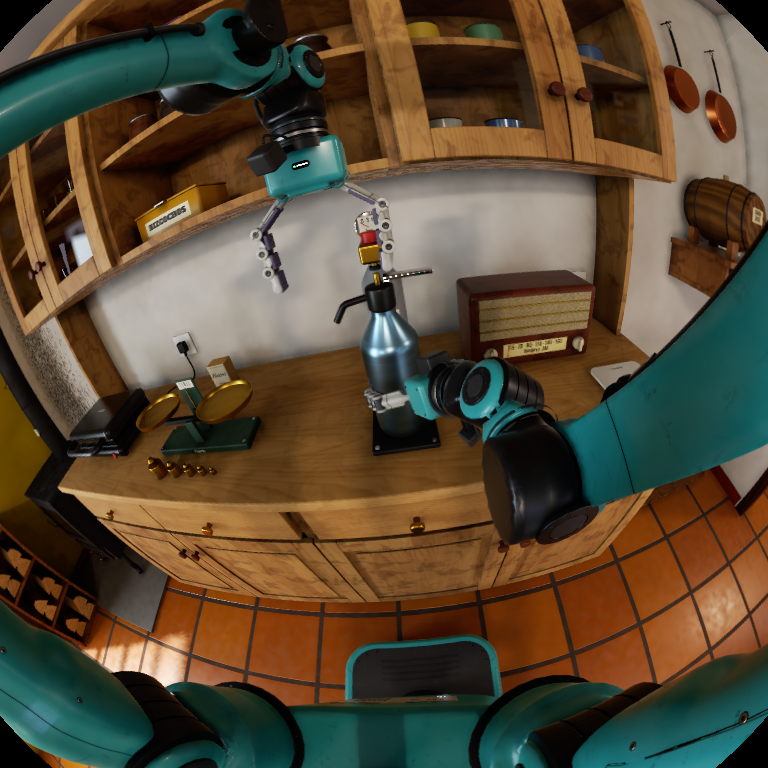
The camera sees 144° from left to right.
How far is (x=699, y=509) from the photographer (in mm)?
881

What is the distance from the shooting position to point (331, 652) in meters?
0.868

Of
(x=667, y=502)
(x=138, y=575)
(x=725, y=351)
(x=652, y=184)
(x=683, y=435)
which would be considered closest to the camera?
(x=725, y=351)

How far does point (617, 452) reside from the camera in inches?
4.89

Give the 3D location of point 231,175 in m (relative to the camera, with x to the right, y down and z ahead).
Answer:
(-0.414, -0.566, 0.623)

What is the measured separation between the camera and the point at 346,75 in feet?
1.268

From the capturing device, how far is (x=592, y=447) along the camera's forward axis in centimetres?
14.9

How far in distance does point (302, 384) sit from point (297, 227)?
436 mm

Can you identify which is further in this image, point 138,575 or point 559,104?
point 138,575

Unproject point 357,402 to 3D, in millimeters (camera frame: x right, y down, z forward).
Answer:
(-62, 43, 716)

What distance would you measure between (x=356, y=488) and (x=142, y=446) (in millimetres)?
712

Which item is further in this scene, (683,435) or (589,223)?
(589,223)

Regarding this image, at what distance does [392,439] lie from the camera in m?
0.581

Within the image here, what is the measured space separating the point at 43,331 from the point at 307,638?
75.24 inches

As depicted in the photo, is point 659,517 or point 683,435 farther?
point 659,517

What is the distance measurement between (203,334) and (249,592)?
1035 mm

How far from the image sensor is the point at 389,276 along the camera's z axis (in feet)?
1.434

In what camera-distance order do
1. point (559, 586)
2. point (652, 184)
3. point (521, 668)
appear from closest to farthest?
1. point (652, 184)
2. point (521, 668)
3. point (559, 586)

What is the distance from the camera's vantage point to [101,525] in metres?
0.988

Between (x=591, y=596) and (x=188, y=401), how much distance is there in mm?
1575

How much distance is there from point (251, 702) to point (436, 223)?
1.008 metres

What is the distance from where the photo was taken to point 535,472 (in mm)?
166

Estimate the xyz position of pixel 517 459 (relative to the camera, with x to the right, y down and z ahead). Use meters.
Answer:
(0.083, 0.047, 0.173)
